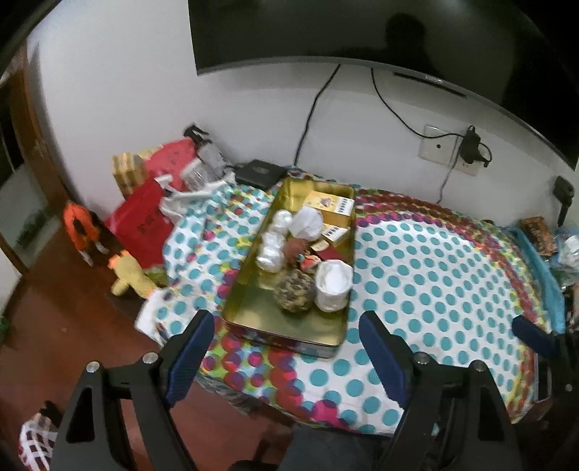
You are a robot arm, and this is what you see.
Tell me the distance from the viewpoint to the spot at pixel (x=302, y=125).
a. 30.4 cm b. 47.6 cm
b.
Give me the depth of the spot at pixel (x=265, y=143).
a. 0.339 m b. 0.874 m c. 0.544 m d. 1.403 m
c.
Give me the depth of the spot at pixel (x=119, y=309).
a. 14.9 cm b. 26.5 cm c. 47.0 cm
c.
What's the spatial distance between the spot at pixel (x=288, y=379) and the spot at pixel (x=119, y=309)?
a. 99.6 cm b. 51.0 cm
b.
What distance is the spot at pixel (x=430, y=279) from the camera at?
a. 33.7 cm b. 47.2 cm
a.
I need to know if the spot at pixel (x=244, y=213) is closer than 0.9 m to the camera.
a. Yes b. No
a.
